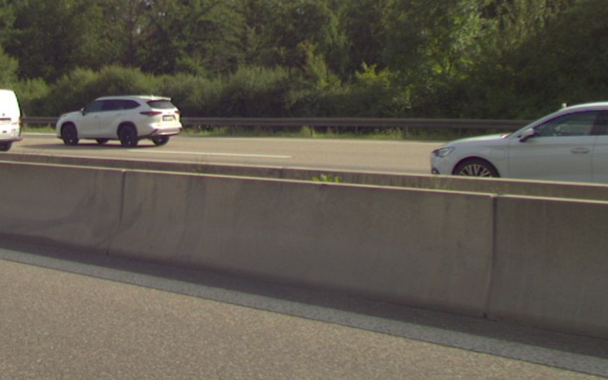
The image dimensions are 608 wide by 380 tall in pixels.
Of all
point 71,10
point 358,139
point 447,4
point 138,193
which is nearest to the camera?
point 138,193

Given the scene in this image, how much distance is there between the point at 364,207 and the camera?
20.8 ft

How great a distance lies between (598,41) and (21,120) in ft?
79.1

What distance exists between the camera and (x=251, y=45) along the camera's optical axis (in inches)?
2760

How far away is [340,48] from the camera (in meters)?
61.3

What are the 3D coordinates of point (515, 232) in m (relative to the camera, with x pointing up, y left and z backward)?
(-0.26, -1.39, -5.80)

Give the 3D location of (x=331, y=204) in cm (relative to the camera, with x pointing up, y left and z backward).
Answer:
(-10, -19, -645)

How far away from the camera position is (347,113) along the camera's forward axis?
3742 centimetres

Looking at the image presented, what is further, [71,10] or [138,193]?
[71,10]

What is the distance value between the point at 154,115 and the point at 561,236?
20.9 metres

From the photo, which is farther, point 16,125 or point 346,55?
point 346,55

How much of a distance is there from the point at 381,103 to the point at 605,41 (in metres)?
9.17

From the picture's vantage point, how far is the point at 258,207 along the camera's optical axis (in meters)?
6.75

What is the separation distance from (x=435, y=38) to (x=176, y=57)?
29.6m

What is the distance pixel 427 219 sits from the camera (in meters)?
6.07

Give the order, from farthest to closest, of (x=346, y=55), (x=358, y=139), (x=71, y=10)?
(x=71, y=10) > (x=346, y=55) > (x=358, y=139)

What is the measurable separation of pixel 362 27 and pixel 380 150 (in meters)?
40.1

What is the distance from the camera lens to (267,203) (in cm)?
675

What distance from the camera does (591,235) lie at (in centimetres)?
559

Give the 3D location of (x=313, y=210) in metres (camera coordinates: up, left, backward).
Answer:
(-0.15, -0.06, -6.54)

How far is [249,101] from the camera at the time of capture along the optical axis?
133ft

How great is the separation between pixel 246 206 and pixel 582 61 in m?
30.1

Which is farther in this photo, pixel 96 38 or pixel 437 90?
pixel 96 38
